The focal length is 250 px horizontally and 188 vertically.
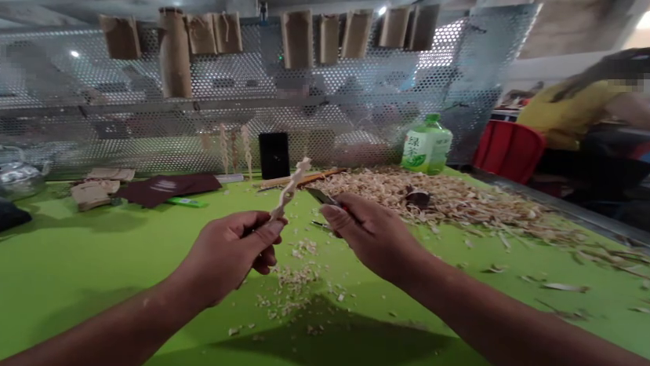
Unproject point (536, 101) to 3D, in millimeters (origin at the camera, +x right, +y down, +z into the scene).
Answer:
(1170, -628, 1737)

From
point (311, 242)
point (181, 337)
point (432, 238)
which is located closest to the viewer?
point (181, 337)

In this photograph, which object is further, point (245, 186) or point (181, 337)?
point (245, 186)

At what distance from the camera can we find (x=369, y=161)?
852 mm

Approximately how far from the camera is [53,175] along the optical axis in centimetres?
60.4

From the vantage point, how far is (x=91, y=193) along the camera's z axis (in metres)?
0.487

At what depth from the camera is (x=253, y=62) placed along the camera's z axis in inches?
158.93

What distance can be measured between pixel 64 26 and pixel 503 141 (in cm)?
732.8

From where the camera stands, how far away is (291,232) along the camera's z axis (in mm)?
454

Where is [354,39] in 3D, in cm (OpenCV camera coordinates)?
(6.5, -43.4, 57.8)

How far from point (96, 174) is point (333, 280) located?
73.4 centimetres

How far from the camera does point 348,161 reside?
84.3 centimetres

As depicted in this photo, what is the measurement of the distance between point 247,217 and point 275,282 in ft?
0.523

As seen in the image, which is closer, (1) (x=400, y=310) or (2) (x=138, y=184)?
(1) (x=400, y=310)

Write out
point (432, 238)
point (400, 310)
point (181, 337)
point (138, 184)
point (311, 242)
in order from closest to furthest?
point (181, 337)
point (400, 310)
point (311, 242)
point (432, 238)
point (138, 184)

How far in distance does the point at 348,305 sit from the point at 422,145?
0.553m

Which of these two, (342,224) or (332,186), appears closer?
(342,224)

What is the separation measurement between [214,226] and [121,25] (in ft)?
1.980

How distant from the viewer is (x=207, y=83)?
15.984 feet

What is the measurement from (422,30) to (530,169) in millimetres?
1302

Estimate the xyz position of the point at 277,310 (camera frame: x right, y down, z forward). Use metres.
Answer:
(-0.057, 0.199, 0.300)

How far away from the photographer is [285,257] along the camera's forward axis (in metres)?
0.391

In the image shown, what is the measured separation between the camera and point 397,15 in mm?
585
